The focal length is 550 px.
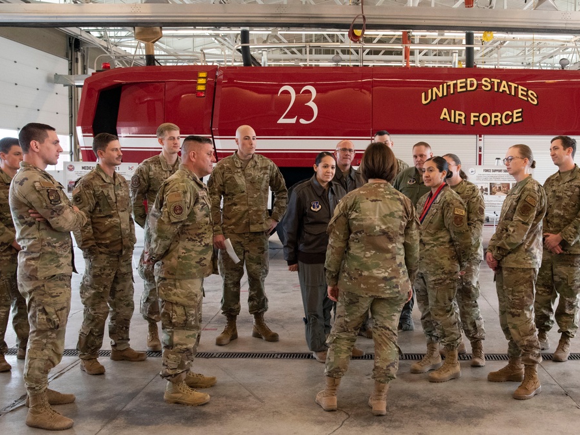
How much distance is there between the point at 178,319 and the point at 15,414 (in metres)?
1.17

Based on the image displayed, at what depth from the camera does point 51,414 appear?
3294 millimetres

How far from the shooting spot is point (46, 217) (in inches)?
131

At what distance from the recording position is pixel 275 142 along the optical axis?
799 centimetres

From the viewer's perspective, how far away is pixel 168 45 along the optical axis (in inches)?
768

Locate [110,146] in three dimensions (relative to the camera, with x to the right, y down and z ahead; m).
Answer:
(-1.38, -0.55, 4.26)

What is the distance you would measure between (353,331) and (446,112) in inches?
212

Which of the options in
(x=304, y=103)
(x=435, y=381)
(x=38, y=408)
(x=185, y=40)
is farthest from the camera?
(x=185, y=40)

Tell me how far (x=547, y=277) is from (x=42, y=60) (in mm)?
17298

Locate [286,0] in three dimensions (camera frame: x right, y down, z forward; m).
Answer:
(-0.09, -5.95, 15.23)

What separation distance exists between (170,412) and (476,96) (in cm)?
642

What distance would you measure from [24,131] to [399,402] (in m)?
2.96

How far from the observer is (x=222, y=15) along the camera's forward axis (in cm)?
763

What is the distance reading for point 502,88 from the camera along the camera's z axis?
8042 millimetres

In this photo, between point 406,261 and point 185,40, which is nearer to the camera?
point 406,261

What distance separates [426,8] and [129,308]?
5680mm

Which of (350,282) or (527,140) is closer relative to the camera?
(350,282)

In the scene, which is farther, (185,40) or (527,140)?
(185,40)

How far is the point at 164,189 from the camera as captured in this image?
360 cm

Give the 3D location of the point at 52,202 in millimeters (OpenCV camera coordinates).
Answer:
(-1431, -88, 3317)

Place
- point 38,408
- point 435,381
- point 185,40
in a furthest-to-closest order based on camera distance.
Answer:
point 185,40, point 435,381, point 38,408

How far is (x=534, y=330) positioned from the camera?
3.88 meters

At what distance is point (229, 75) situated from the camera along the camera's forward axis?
800cm
